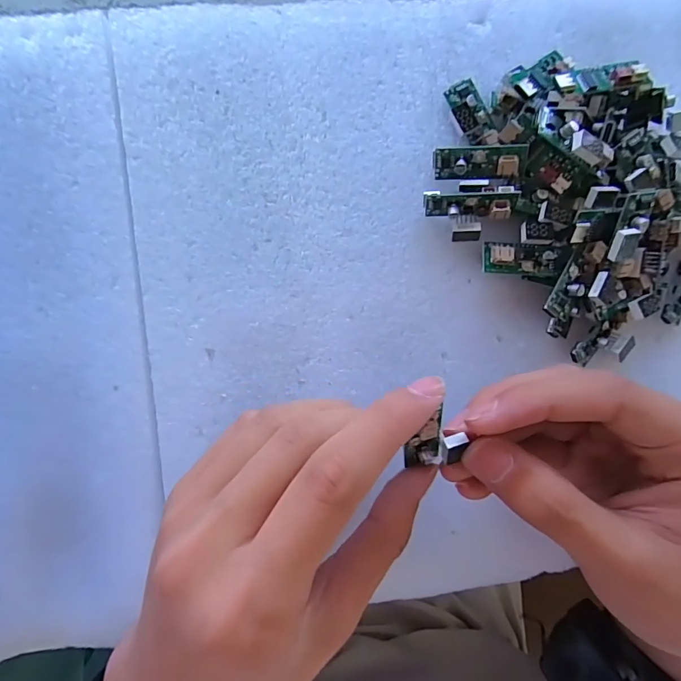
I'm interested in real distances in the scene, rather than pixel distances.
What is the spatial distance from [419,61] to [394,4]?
0.029 metres

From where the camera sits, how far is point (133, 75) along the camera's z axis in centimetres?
18.4

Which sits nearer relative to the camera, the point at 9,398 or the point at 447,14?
the point at 9,398

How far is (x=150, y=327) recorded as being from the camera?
0.183 m

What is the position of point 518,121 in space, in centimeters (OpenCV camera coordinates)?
(7.5, -9.3, 18.0)

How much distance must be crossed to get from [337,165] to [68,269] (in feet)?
0.413

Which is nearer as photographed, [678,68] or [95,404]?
[95,404]

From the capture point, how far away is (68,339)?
0.182 metres

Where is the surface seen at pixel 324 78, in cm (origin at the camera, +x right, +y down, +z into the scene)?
(-0.7, -11.9, 19.3)

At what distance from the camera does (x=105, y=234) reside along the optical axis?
0.599 feet

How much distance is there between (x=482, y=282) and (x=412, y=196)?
5.1cm

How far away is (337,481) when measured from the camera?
4.50 inches

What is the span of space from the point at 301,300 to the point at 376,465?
92mm

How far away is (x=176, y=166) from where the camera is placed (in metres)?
0.185

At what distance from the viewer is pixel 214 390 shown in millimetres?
185

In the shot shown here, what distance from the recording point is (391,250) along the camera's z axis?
0.193m

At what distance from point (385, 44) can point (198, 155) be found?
0.331ft

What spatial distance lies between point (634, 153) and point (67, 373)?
26.1cm

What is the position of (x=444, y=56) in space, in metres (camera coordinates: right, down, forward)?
(0.049, -0.133, 0.200)

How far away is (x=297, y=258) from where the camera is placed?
0.190 m
